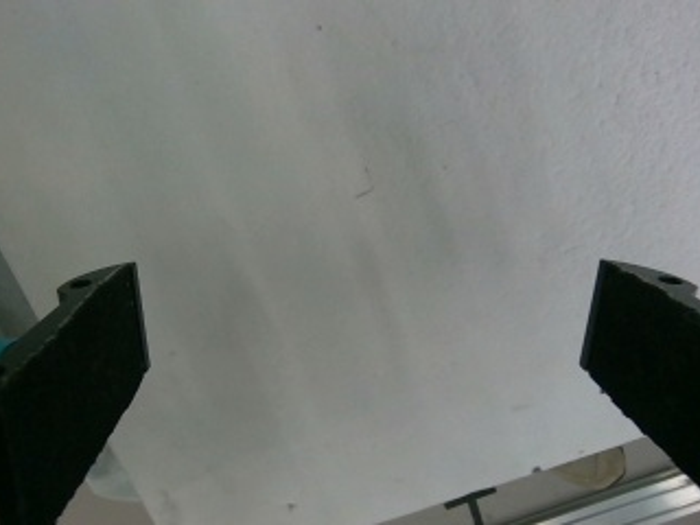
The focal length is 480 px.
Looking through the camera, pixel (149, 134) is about 0.122 m away.
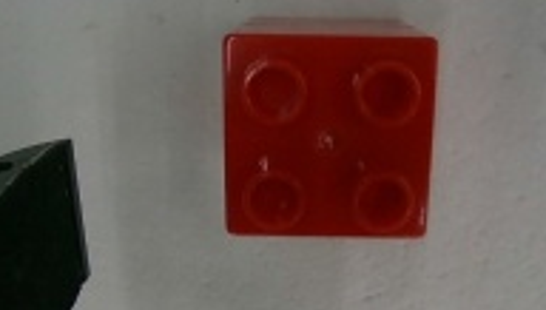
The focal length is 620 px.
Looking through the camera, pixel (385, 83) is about 0.096 m away.
